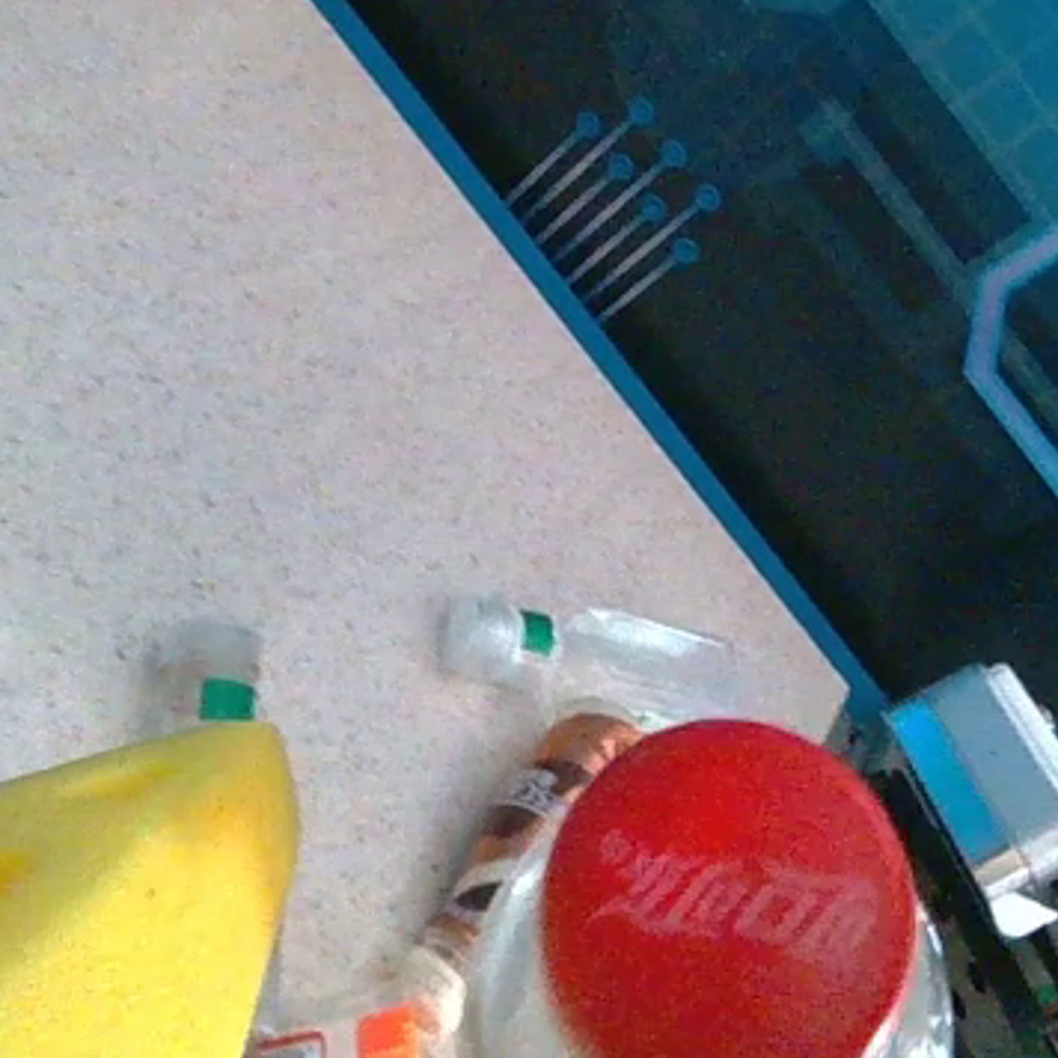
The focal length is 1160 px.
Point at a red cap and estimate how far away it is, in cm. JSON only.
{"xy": [726, 884], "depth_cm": 8.7}
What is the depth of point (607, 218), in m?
0.825
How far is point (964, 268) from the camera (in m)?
0.727
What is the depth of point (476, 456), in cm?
69.8
